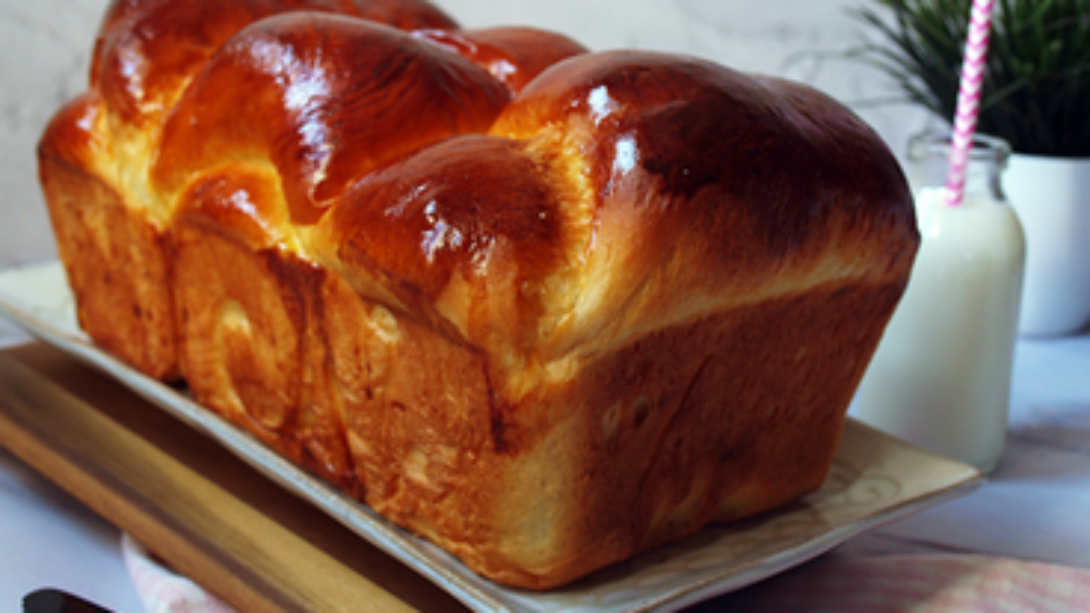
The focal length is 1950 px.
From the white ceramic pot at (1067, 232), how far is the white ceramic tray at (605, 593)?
Approximately 14.2 inches.
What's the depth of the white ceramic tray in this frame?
Approximately 22.2 inches.
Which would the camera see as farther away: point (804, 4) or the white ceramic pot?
Point (804, 4).
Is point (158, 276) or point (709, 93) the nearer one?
Point (709, 93).
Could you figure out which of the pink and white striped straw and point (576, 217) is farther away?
The pink and white striped straw.
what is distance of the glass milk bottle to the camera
Approximately 27.3 inches.
